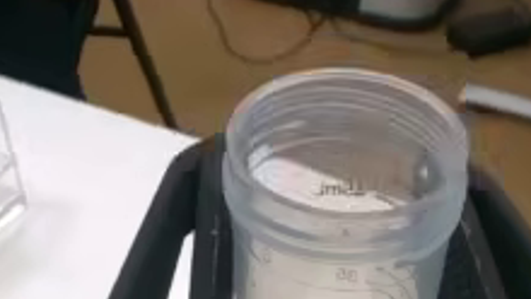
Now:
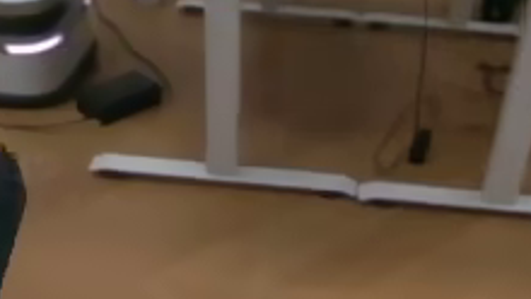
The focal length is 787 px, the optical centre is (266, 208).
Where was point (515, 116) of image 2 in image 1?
out of view
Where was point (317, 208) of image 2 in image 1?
out of view
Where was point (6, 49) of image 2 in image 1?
out of view
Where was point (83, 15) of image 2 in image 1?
out of view
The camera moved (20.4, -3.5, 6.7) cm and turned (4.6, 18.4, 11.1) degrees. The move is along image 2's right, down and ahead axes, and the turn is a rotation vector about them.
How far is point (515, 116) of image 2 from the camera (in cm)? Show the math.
Same point in image 1: out of view, so can't triangulate
Depth ≈ 153.9 cm
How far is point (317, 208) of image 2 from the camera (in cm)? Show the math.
Same point in image 1: out of view, so can't triangulate
Depth ≈ 167.0 cm
